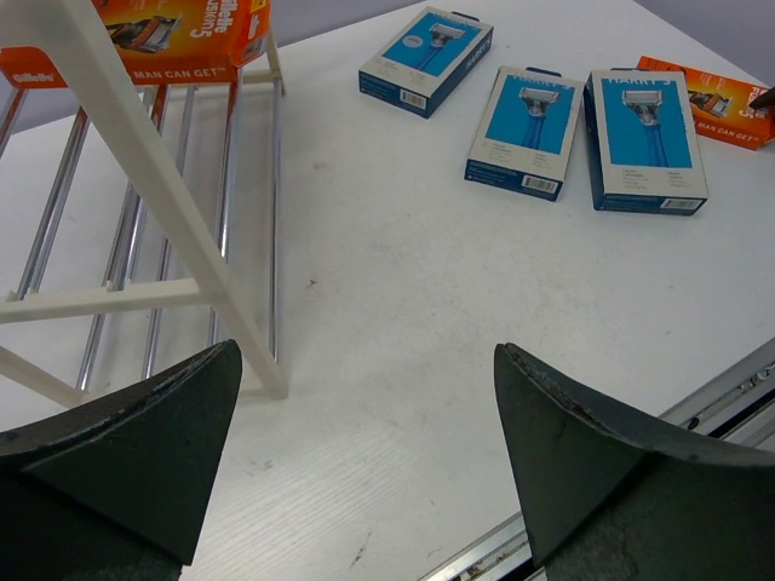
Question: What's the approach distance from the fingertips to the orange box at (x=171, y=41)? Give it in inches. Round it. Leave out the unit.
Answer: 12

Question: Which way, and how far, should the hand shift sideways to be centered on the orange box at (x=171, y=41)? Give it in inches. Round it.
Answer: left 6

